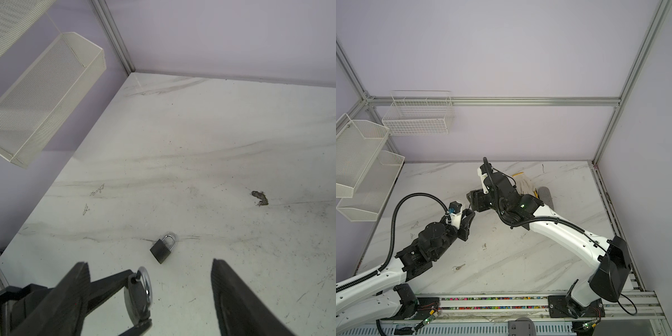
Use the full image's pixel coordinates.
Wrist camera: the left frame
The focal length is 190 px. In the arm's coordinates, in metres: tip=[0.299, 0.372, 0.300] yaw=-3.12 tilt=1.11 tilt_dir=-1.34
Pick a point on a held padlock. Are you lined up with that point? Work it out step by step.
Held padlock: pixel (136, 299)
Where the gripper would land, going straight down: (212, 291)
Gap right in the image ≈ -0.035 m
Gap up in the image ≈ -0.011 m
Image right, in the arm's axes = (cos(yaw), sin(yaw)) = (cos(-3.12), sin(-3.12)) = (-1.000, -0.022)
Image up, in the arm's axes = (-sin(yaw), cos(yaw)) = (0.022, -1.000)
Move = gap right · image right + gap up · image up = -0.035 · (-1.000, -0.022) + (-0.011) · (0.022, -1.000) = (0.035, 0.012) m
Goal = tip + move = (0.299, 0.372) + (0.035, 0.012) = (0.334, 0.384) m
Length of the move = √(0.035² + 0.012²) = 0.037 m
Lined up (within 0.02 m)? 0.037 ≥ 0.02, so no
